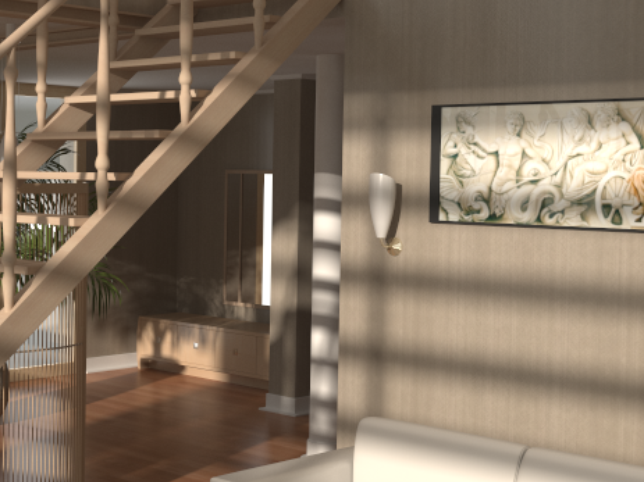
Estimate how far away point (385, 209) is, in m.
5.173
